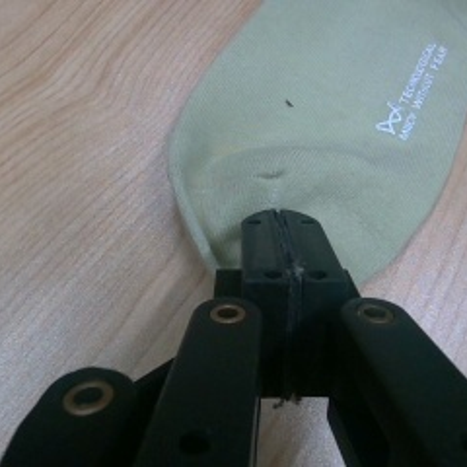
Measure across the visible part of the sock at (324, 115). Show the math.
Physical size ≈ 8.0 cm
Endpoints: (210, 68), (449, 168)
Apparent size = sqrt((449 - 210)^2 + (168 - 68)^2) = 259 px
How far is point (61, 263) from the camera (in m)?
0.109
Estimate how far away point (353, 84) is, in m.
0.136
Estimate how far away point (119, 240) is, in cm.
11.3
